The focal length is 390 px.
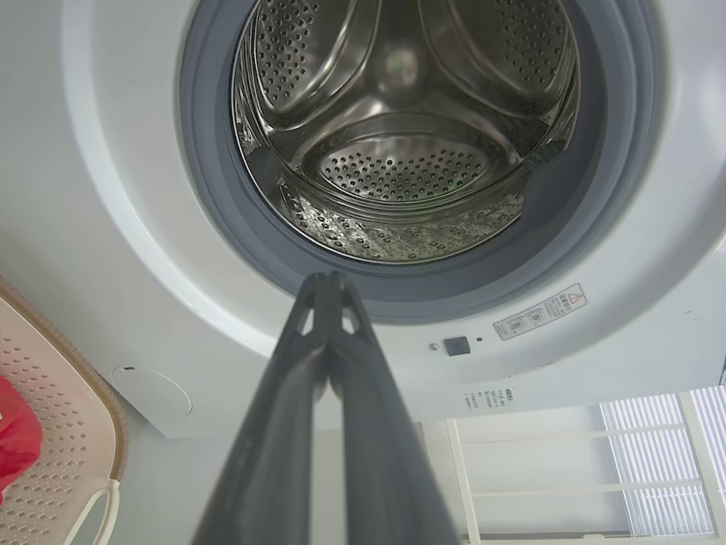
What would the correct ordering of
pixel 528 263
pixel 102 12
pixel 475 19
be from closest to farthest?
pixel 102 12, pixel 528 263, pixel 475 19

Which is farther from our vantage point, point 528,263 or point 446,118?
point 446,118

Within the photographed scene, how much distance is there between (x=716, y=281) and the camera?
310mm

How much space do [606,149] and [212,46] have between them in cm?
28.4

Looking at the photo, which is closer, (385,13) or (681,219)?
(681,219)

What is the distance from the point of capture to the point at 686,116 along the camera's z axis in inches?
10.21

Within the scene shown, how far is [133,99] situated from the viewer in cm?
28.8

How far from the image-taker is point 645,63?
0.245 metres

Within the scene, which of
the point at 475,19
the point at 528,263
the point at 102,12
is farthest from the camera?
the point at 475,19

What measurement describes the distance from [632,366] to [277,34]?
628 millimetres

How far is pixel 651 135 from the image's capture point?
0.269 m

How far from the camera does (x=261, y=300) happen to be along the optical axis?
0.400m

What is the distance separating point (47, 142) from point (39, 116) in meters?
0.022

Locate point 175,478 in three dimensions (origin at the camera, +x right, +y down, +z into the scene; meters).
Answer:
(-0.294, 0.324, 0.596)

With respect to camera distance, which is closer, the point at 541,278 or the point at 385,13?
the point at 541,278

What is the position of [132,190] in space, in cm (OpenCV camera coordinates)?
(-20.8, -7.4, 33.5)

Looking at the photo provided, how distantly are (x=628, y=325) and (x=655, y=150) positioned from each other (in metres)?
0.148

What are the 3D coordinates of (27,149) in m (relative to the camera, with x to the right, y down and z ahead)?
(-0.282, -0.104, 0.300)

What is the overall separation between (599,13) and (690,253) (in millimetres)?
190

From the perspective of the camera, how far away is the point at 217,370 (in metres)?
0.446

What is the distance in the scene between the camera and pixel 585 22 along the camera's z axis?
0.236 m

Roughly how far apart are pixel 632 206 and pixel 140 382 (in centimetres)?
55.3

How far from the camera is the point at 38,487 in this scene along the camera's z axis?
366 mm
